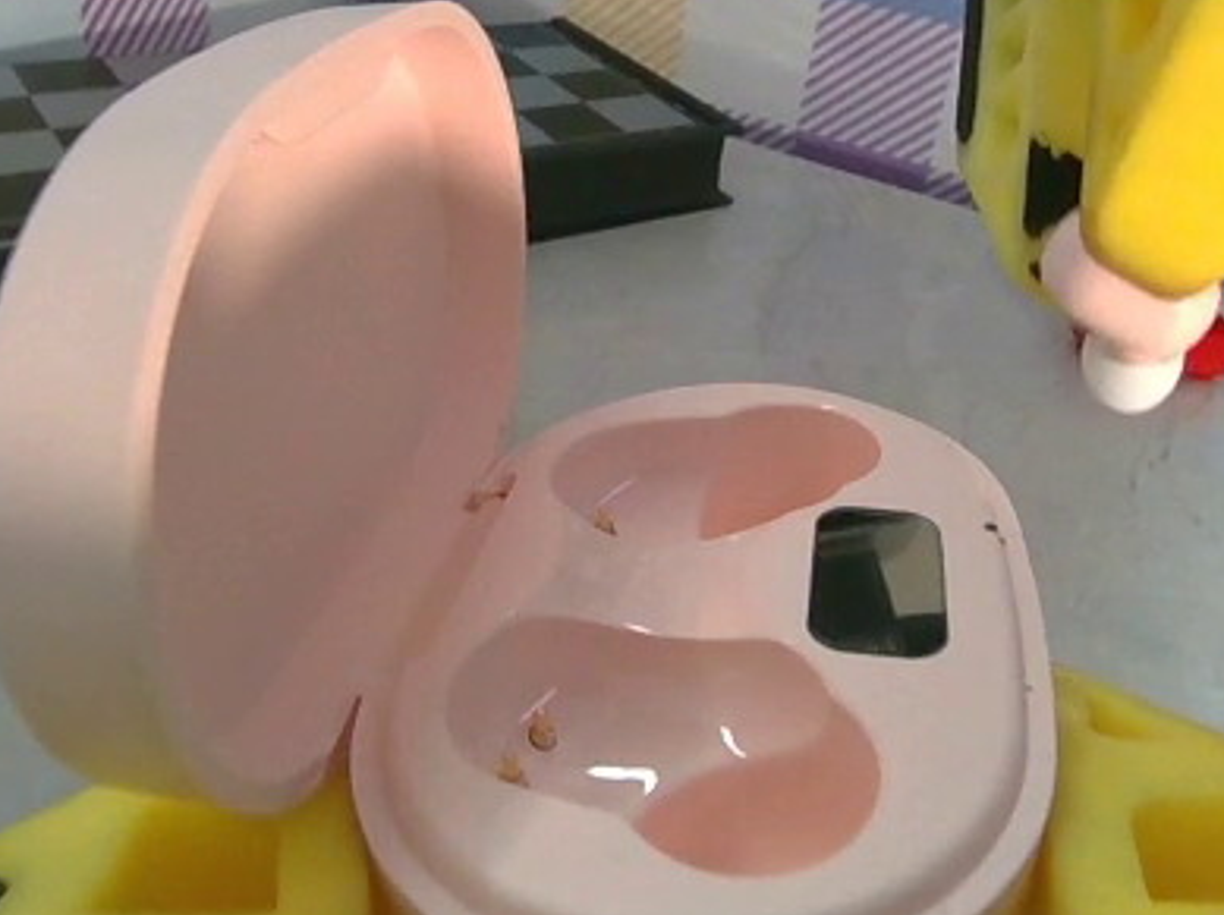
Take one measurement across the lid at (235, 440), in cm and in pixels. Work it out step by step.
Actual span ~ 4.2 cm
Edges: (169, 791), (316, 13)
Span in the image = sqrt((316 - 169)**2 + (791 - 13)**2) = 792 px
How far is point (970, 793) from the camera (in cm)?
6.1
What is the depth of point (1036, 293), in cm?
15.6
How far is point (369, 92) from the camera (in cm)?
8.4
